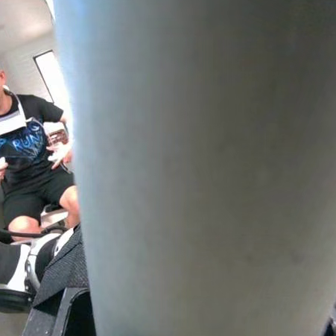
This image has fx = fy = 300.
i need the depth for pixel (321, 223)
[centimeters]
5.1 cm
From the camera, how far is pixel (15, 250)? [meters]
0.334 m
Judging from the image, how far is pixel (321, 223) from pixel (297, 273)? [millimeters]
10 mm
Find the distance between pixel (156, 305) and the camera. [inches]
2.2 in
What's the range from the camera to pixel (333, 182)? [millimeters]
48 mm
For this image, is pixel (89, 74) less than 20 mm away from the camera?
Nope
